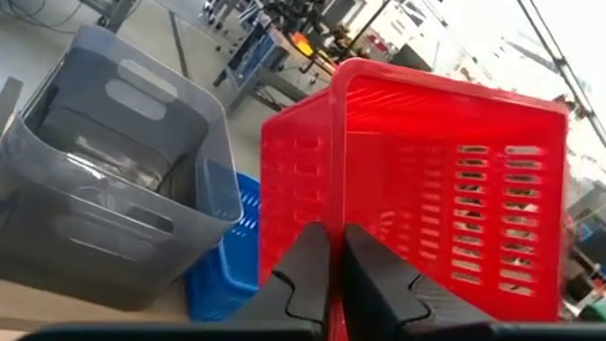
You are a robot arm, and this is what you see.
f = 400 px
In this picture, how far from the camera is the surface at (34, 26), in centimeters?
About 250.6 centimeters from the camera.
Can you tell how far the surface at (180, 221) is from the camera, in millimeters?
237 millimeters or so.
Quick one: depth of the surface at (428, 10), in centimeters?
Maybe 417.8 centimeters.
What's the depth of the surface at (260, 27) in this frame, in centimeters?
Roughly 388.0 centimeters from the viewpoint.
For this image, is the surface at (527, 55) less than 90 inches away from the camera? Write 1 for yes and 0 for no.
0
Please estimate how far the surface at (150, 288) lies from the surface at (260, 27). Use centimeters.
About 390.1 centimeters.
